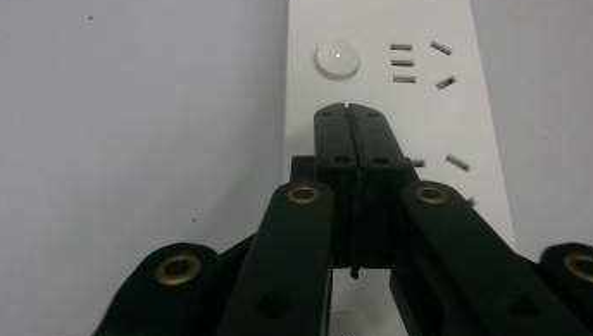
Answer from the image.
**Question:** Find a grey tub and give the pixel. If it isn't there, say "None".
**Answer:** None

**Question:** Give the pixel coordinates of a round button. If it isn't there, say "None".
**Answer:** (x=335, y=59)

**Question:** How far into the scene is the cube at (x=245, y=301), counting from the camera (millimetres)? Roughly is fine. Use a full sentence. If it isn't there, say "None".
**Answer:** None

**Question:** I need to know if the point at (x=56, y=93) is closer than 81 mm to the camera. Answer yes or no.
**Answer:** No.

